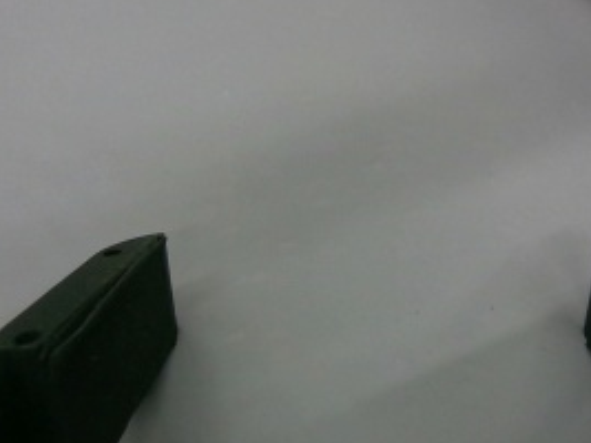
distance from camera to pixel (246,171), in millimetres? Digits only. 121
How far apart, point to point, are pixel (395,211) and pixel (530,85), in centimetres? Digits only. 5.8
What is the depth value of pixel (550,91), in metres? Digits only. 0.128
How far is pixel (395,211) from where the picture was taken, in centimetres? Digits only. 11.3
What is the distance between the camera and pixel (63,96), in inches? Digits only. 5.4
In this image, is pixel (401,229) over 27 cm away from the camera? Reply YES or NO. NO
